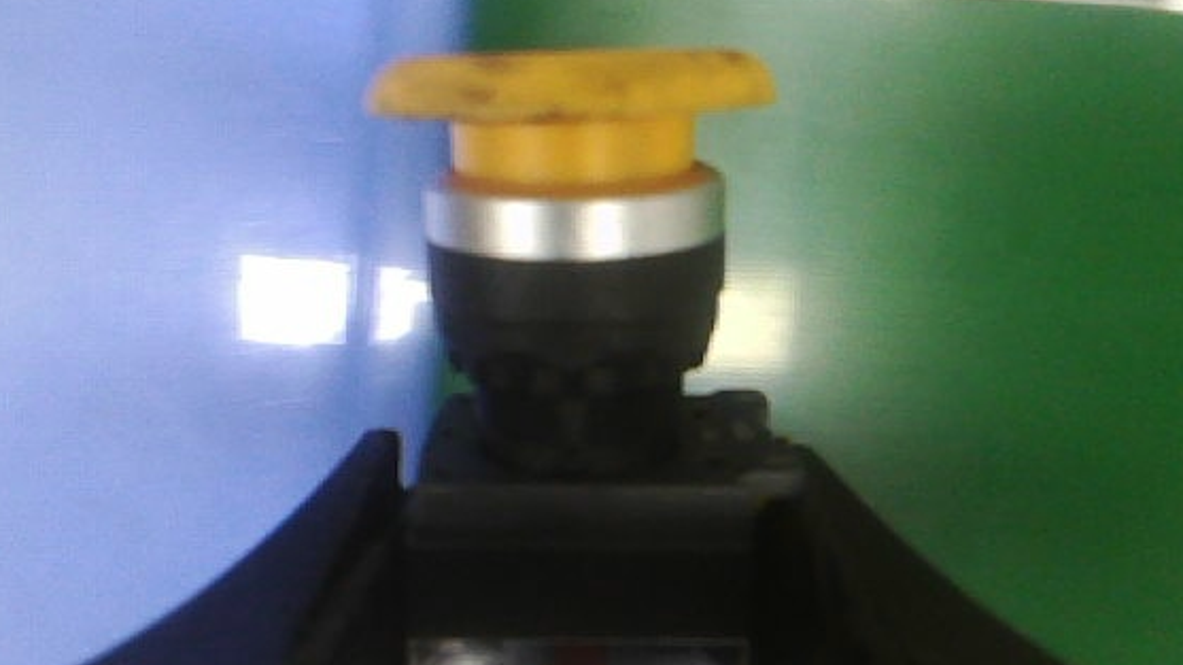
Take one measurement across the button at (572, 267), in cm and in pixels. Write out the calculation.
True size ≈ 4.1 cm
Edge pixels: (572, 52), (572, 476)
Apparent size = 476 - 52 = 424 px
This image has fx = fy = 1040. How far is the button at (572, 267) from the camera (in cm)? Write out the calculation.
Distance = focal length × true size / apparent size = 1040 × 4.1 / 424 = 10.1 cm
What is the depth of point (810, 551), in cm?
9.8
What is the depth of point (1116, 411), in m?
0.20
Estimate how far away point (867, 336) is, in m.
0.20
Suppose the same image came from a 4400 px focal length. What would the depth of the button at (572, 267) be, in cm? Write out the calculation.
Distance = focal length × true size / apparent size = 4400 × 4.1 / 424 = 42.5 cm
